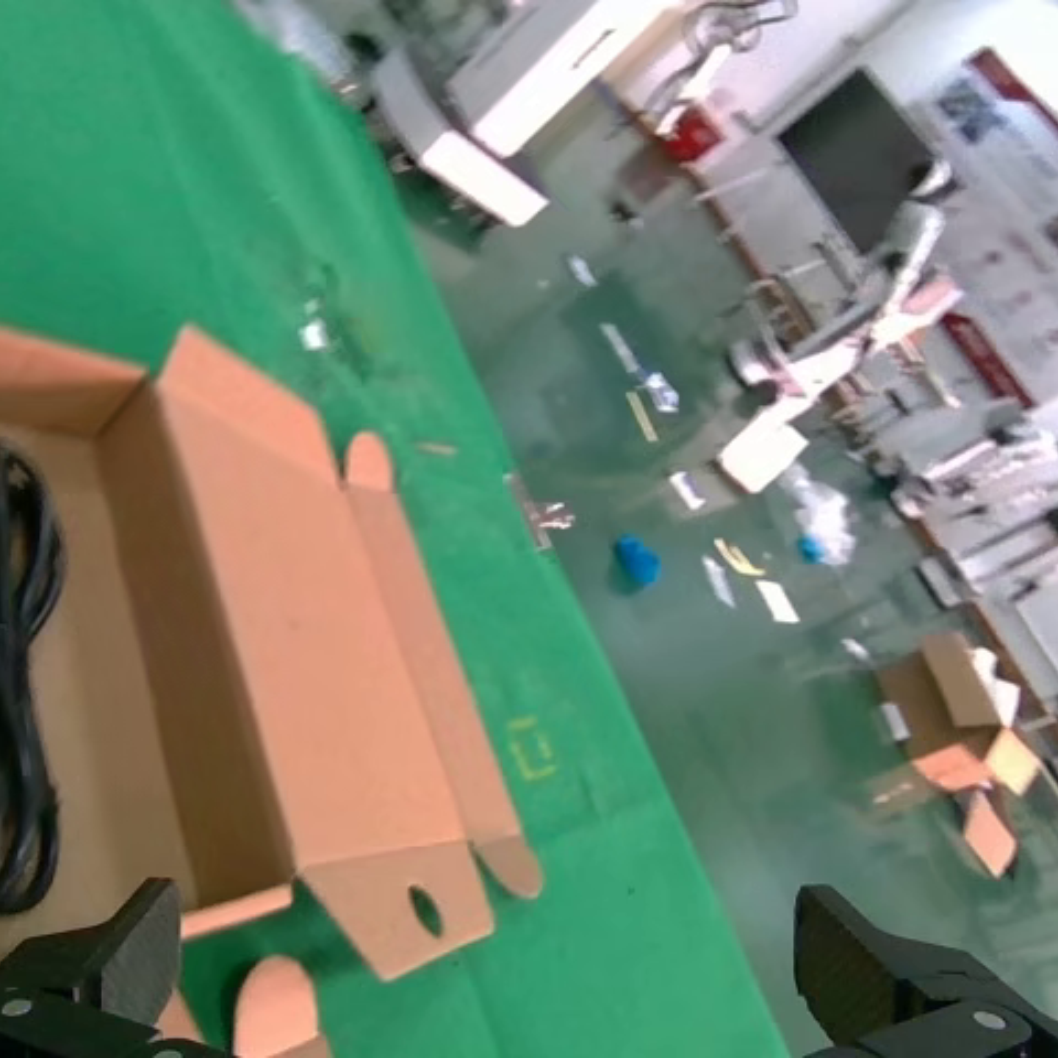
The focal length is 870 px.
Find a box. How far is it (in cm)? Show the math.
Location: (957, 750)
Edges: (910, 654), (987, 780)
Apparent size = √((987 - 910)² + (780 - 654)²) = 148 px
True size ≈ 60.6 cm
Distance = focal length × true size / apparent size = 870 × 60.6 / 148 = 356.2 cm
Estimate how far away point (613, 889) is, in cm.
54.9
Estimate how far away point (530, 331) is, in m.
3.255
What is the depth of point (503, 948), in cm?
45.1
